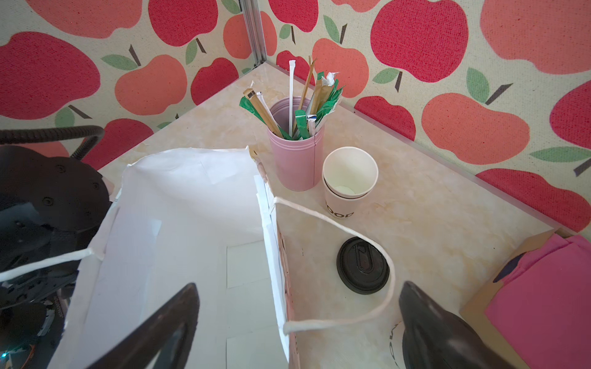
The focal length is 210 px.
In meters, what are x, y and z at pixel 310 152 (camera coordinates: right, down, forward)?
(0.021, -0.037, 0.361)

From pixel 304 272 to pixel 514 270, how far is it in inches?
13.12

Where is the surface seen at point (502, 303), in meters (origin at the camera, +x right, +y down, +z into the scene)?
(0.289, 0.170, 0.293)

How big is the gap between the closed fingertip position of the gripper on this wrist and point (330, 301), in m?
0.304

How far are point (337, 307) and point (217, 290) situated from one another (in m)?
0.213

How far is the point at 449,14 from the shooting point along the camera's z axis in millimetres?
353

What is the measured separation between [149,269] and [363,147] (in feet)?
1.526

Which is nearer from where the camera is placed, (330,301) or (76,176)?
(76,176)

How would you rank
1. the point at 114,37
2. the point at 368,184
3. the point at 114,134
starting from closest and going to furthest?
1. the point at 368,184
2. the point at 114,37
3. the point at 114,134

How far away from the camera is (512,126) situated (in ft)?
1.255

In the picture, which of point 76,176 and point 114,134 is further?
point 114,134

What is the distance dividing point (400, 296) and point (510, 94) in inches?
17.88

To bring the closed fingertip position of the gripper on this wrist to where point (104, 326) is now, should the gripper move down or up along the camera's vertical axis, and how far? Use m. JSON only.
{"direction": "down", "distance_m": 0.049}

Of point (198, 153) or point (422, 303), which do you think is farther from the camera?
point (198, 153)

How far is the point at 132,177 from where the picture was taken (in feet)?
0.601

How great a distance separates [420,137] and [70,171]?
0.613m

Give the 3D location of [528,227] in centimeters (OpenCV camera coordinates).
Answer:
(44.0, 9.3, 39.5)

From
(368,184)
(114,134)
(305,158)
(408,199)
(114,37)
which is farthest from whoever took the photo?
(114,134)

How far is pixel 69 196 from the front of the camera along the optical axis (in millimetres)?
159

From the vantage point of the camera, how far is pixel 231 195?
25.1 centimetres

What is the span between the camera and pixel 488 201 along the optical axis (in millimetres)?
425

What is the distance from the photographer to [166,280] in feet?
0.700

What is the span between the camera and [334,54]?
556 millimetres

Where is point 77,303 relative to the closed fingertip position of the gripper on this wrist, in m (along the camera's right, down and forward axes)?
(-0.141, 0.027, 0.039)

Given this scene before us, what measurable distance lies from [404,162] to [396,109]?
5.28 inches

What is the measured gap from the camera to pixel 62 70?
1.432ft

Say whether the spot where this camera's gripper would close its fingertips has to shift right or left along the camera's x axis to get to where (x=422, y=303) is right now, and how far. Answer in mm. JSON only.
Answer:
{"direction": "right", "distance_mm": 48}
